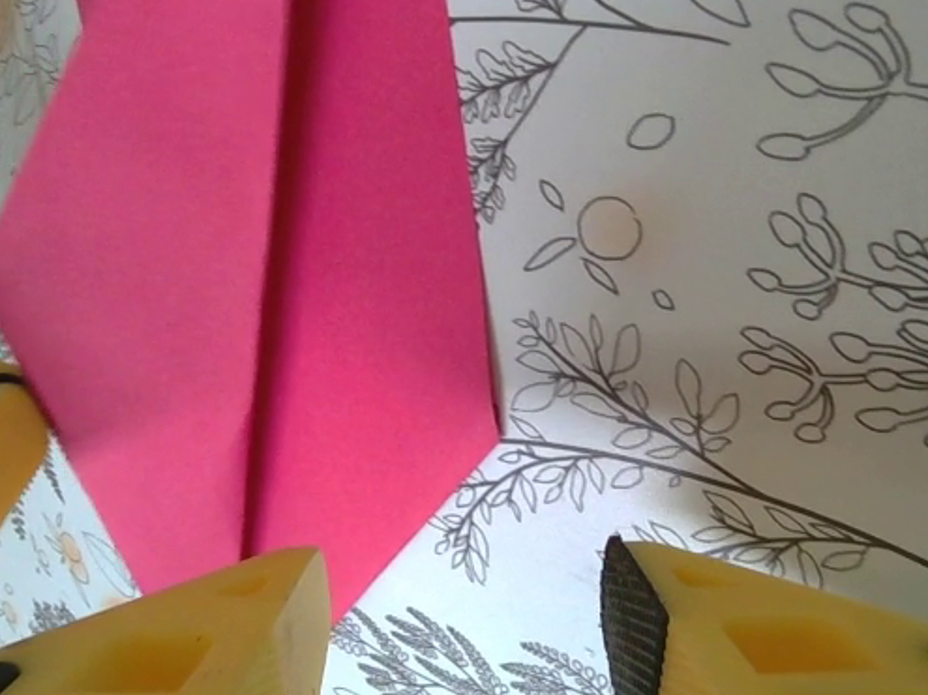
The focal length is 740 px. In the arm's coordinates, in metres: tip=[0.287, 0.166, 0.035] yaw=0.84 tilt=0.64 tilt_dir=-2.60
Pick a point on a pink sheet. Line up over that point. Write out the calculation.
Pink sheet: at (231, 261)
Going straight down, the gripper lands at: (563, 491)
Offset right in the picture ≈ -0.066 m
Offset up in the picture ≈ 0.031 m
Picture right, in the arm's axes = (cos(yaw), sin(yaw)) = (cos(0.84), sin(0.84)) = (0.667, 0.745)
Picture up, in the arm's axes = (-sin(yaw), cos(yaw)) = (-0.745, 0.667)
Move = offset right × picture right + offset up × picture up = -0.066 × (0.667, 0.745) + 0.031 × (-0.745, 0.667) = (-0.067, -0.028) m
Goal = tip + move = (0.287, 0.166) + (-0.067, -0.028) = (0.220, 0.138) m
Distance to move = √((-0.067)² + (-0.028)²) = 0.073 m
Lined up before moving (within 0.02 m)? 0.073 ≥ 0.02, so no
